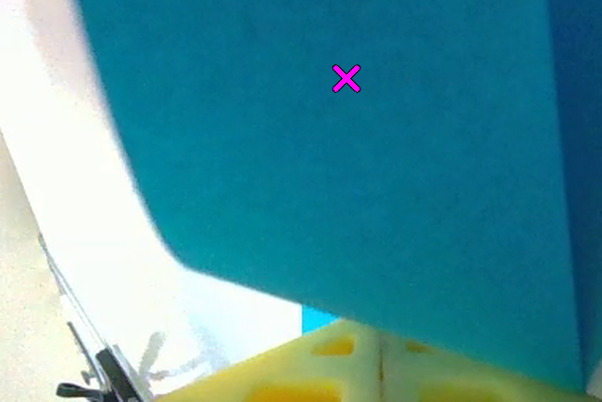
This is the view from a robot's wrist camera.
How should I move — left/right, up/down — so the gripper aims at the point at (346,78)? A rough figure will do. 4mm left and 49mm up, roughly.
